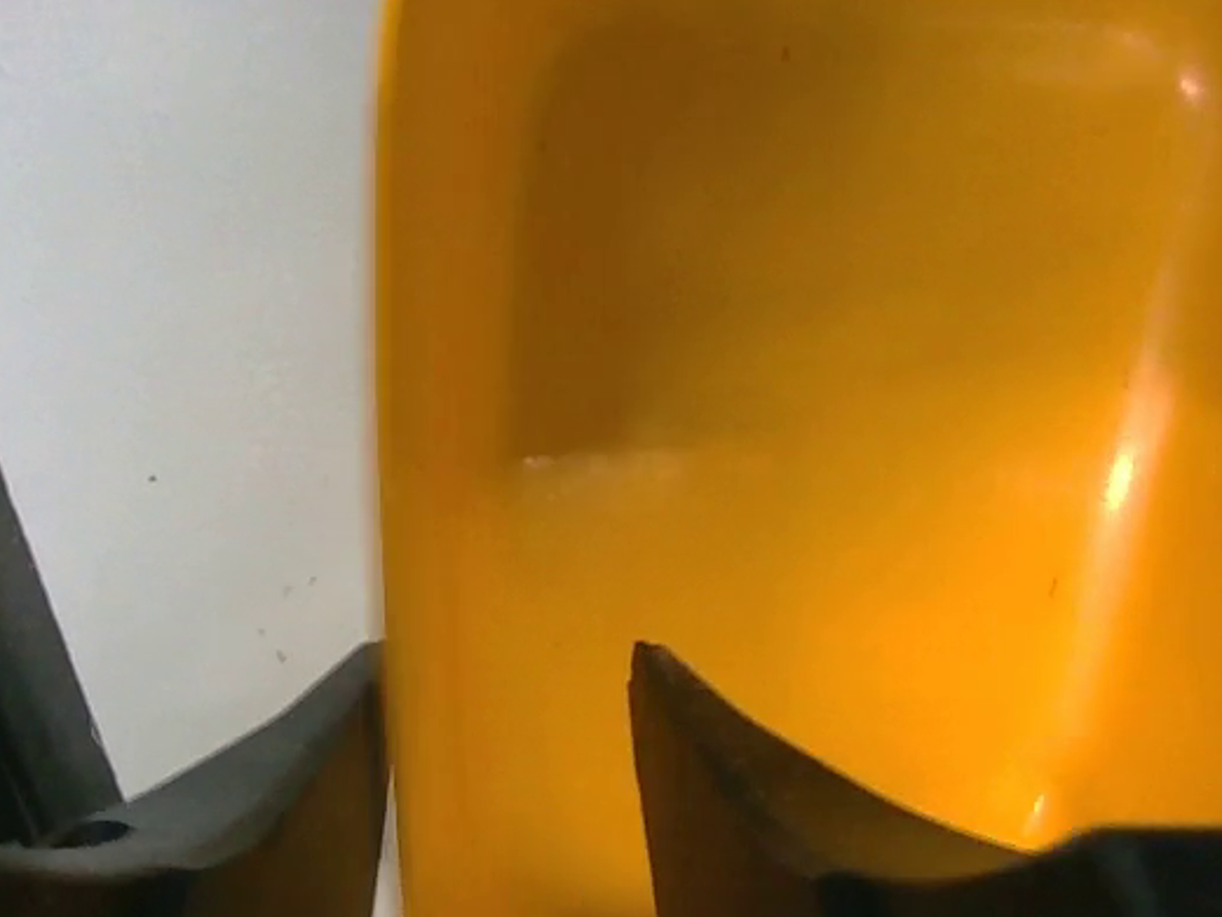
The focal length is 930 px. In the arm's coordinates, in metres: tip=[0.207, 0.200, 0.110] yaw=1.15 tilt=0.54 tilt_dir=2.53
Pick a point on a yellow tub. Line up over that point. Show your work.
Yellow tub: pixel (819, 320)
Spot straight below the gripper: (471, 502)
Offset right in the image ≈ 0.083 m
Offset up in the image ≈ 0.039 m
Image right, in the arm's axes = (cos(yaw), sin(yaw)) = (cos(1.15), sin(1.15)) = (0.408, 0.913)
Image up, in the arm's axes = (-sin(yaw), cos(yaw)) = (-0.913, 0.408)
Move = offset right × image right + offset up × image up = 0.083 × (0.408, 0.913) + 0.039 × (-0.913, 0.408) = (-0.002, 0.092) m
Target = tip + move = (0.207, 0.200) + (-0.002, 0.092) = (0.205, 0.292) m
Length of the move = √((-0.002)² + 0.092²) = 0.092 m
Lined up already (within 0.02 m)? 0.092 ≥ 0.02, so no
